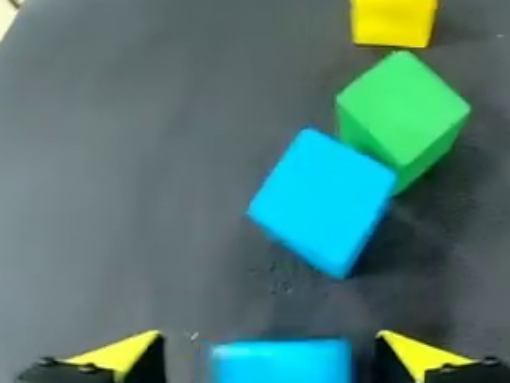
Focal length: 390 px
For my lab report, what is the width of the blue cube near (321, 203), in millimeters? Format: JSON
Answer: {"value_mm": 31}
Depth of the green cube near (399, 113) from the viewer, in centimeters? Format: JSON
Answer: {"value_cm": 10.6}
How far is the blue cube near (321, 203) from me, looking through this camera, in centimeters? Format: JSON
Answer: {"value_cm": 10.1}
